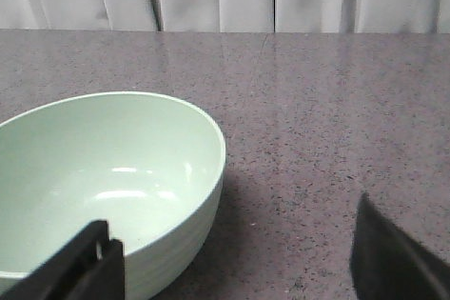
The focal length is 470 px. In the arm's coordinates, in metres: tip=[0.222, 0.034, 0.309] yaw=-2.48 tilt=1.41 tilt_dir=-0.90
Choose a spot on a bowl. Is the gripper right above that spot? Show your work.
Bowl: at (134, 160)
Spot straight below the gripper: below the picture
Offset right in the picture ≈ -0.099 m
Offset up in the picture ≈ 0.261 m
Picture right, in the arm's axes = (cos(yaw), sin(yaw)) = (cos(-2.48), sin(-2.48)) = (-0.789, -0.614)
Picture up, in the arm's axes = (-sin(yaw), cos(yaw)) = (0.614, -0.789)
Move = offset right × picture right + offset up × picture up = -0.099 × (-0.789, -0.614) + 0.261 × (0.614, -0.789) = (0.238, -0.145) m
Target = tip + move = (0.222, 0.034) + (0.238, -0.145) = (0.460, -0.111) m
Distance to move = √(0.238² + (-0.145)²) = 0.279 m
Lined up (within 0.02 m)? 0.279 ≥ 0.02, so no
